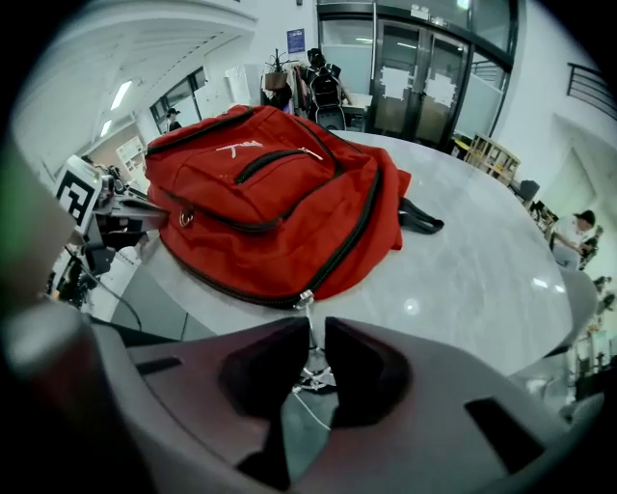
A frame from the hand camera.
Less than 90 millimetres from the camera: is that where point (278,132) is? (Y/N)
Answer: N
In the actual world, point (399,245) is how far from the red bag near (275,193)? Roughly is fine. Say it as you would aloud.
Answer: one hundred sixty-five millimetres
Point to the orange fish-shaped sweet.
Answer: no orange fish-shaped sweet in view
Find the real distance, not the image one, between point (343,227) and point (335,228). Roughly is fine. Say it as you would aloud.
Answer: nine millimetres
